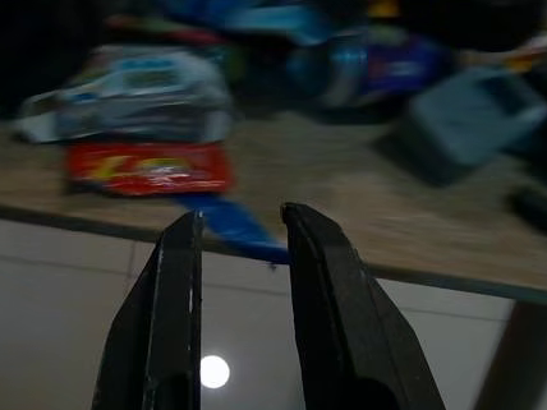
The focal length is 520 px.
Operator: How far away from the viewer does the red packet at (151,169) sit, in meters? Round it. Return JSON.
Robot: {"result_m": 0.24}
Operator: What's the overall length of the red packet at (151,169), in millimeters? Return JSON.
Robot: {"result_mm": 75}
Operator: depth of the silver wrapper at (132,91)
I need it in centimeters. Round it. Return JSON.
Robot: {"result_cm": 25}
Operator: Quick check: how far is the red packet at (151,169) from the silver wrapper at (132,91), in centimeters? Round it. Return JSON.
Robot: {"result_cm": 4}
